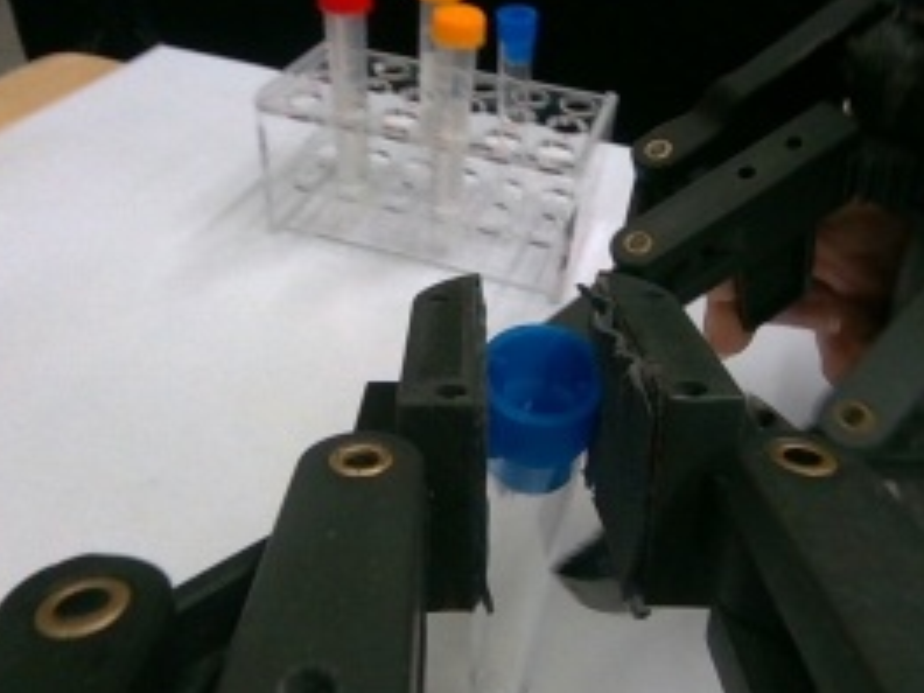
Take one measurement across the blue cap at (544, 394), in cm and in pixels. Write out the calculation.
Real size: about 2.1 cm
Opposite edges: (544, 327), (544, 491)
Size in the image = 491 - 327 = 164 px
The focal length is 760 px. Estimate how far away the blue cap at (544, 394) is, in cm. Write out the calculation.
Depth = focal length * real size / size in the image = 760 * 2.1 / 164 = 9.7 cm
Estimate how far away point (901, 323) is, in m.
0.113
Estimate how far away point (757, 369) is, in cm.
33.4
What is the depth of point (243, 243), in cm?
38.1
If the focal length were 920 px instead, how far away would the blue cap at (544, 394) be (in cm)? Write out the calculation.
Depth = focal length * real size / size in the image = 920 * 2.1 / 164 = 11.8 cm
